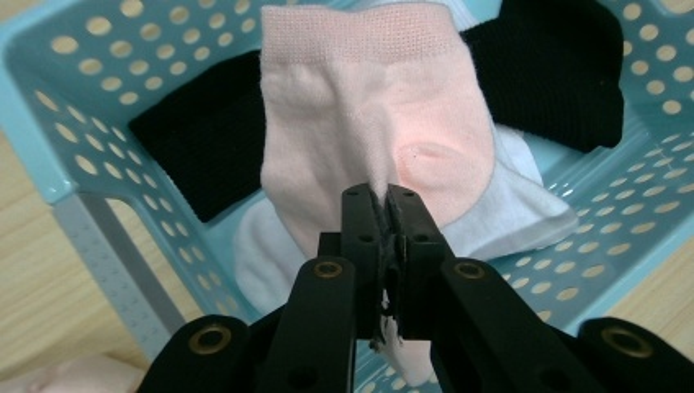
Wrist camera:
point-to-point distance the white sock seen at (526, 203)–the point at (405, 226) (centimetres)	12.4
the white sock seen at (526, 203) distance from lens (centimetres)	18.3
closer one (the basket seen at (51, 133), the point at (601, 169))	basket seen at (51, 133)
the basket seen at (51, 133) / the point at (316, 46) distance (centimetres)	10.0
